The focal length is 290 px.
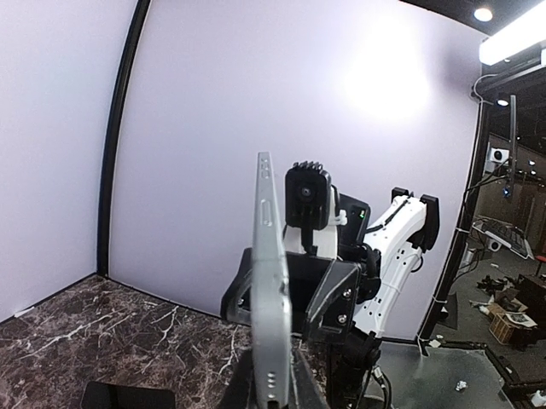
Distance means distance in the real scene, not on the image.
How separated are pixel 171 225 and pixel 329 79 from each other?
577mm

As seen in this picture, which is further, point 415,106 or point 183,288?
point 183,288

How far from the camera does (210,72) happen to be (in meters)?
0.719

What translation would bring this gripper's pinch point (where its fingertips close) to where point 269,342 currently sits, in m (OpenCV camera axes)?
(-0.002, -0.026, -0.038)

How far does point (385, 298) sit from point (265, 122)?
492mm

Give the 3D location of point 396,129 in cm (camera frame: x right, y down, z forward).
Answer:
(31.9, -18.8, 65.5)

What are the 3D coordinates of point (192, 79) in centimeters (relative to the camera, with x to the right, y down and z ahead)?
(-20.1, -34.3, 73.1)

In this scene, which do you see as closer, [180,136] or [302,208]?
[302,208]

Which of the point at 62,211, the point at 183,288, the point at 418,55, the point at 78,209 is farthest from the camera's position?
the point at 183,288

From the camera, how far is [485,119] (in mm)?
589

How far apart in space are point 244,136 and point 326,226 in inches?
21.05

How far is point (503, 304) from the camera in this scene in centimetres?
245.2

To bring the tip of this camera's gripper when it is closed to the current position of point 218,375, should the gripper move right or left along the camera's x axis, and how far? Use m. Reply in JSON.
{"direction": "left", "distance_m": 0.098}

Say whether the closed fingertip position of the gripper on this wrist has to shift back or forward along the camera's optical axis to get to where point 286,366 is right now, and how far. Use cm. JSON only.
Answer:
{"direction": "back", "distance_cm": 3.6}

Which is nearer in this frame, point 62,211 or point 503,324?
point 62,211

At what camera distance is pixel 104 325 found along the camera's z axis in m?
0.570

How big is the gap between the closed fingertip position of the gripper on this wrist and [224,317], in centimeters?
9.5

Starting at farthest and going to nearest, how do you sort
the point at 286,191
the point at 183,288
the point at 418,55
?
the point at 183,288, the point at 418,55, the point at 286,191

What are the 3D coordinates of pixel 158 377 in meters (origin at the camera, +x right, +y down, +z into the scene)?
(-0.207, 0.331, 0.470)

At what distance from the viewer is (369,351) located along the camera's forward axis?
48.0cm

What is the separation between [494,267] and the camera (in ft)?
12.814

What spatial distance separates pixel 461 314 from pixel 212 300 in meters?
3.023

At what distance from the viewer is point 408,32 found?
605mm

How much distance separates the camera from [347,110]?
67.1cm

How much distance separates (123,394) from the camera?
0.376 meters

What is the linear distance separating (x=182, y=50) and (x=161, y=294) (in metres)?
0.727

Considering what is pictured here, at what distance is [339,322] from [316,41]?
26.64 inches
